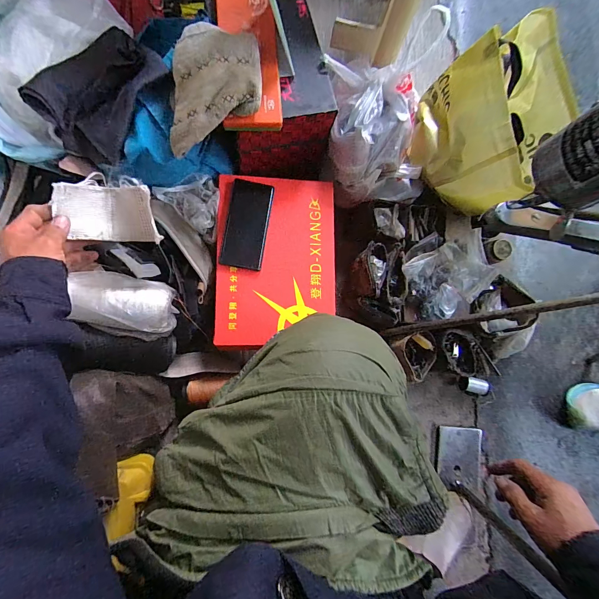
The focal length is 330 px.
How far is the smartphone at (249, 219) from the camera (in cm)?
59.4
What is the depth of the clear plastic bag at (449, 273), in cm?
66.7
